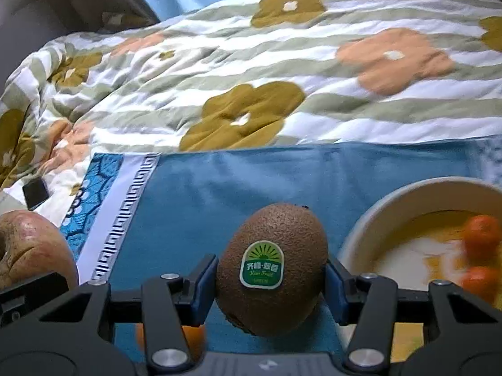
I need the width of the sticker.
0.016 metres.
Give me the depth of the bowl.
0.282 metres.
Between the bowl near 440,194 and the sticker near 263,259, how far is it?
0.230 metres.
